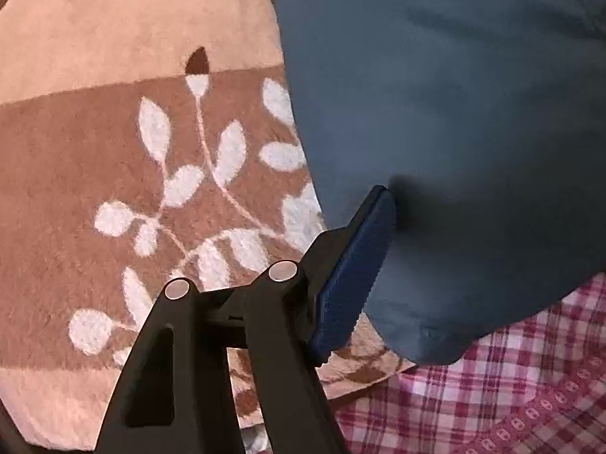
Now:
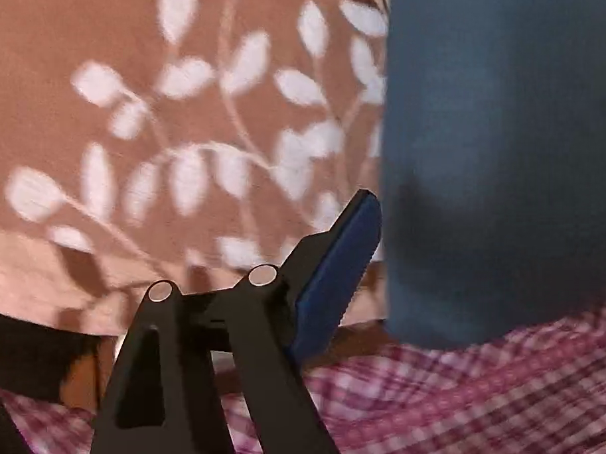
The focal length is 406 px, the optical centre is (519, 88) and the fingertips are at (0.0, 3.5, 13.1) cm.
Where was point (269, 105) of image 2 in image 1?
[262, 181]
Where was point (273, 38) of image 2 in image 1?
[245, 123]
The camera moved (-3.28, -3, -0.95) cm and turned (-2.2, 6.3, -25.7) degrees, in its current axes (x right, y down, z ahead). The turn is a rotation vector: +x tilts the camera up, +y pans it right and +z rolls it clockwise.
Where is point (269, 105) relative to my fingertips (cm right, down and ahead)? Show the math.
Match in image 1: (262, 181)
Lens distortion: too large to triangulate
Estimated depth: about 15.5 cm
Right of the camera: about -11.0 cm
Down from the camera: about 0.7 cm
From the fingertips = (right, down, depth) - fingertips = (-11.0, 0.7, 15.5) - (0.0, 3.5, 13.1) = (-11.0, -2.8, 2.4) cm
If I closed now, would that point be between the fingertips? no
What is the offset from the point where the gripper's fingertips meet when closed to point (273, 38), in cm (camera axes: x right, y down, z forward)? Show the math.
Match in image 1: (245, 123)
Lens distortion: too large to triangulate
Estimated depth: about 16.0 cm
Right of the camera: about -11.3 cm
Down from the camera: about -2.3 cm
From the fingertips = (right, down, depth) - fingertips = (-11.3, -2.3, 16.0) - (0.0, 3.5, 13.1) = (-11.3, -5.8, 2.9) cm
If I closed now, would that point be between the fingertips? no
